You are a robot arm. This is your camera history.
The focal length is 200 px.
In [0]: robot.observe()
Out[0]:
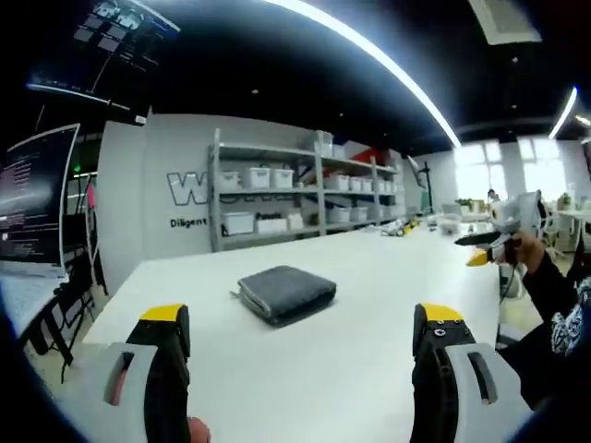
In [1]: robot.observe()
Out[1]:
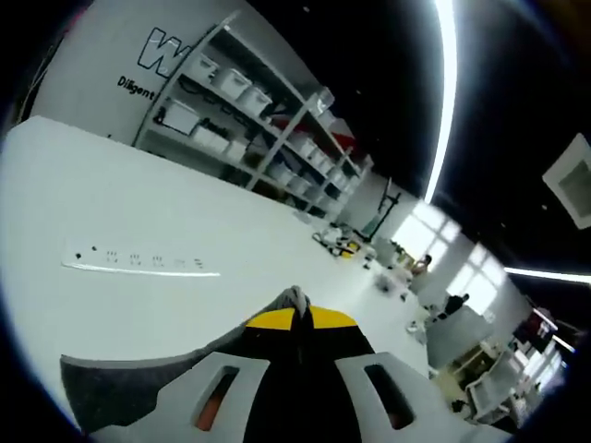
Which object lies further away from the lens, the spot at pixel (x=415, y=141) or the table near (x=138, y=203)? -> the spot at pixel (x=415, y=141)
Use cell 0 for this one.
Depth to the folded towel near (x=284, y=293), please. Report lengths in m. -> approximately 0.36 meters
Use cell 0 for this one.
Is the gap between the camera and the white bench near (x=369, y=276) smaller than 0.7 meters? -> yes
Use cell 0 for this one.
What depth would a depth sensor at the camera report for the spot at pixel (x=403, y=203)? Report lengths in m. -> approximately 4.85 meters
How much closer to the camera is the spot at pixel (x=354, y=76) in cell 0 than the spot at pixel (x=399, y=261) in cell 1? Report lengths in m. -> 1.17 meters
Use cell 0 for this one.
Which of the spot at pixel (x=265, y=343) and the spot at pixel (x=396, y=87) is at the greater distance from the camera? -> the spot at pixel (x=396, y=87)
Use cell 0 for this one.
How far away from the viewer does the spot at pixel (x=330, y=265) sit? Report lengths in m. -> approximately 0.70 meters
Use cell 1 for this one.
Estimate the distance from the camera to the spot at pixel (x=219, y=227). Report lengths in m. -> approximately 0.50 meters
